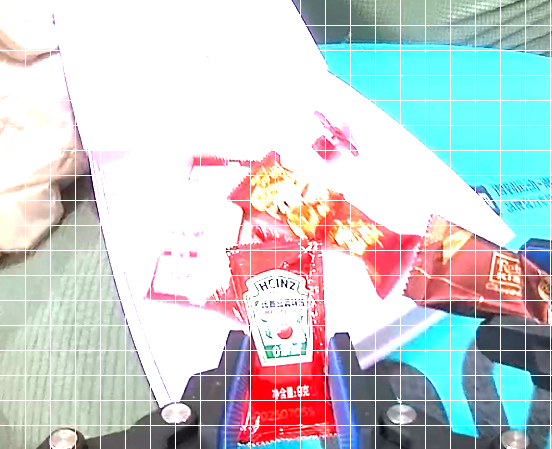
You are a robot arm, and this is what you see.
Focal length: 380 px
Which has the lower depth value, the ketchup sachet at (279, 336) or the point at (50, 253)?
the ketchup sachet at (279, 336)
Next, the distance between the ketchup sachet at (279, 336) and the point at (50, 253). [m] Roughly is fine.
0.26 metres
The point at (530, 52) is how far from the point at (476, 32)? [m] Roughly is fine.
0.14 metres
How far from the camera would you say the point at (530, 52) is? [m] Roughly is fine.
0.52 metres
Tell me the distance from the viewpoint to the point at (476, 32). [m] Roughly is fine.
0.49 metres
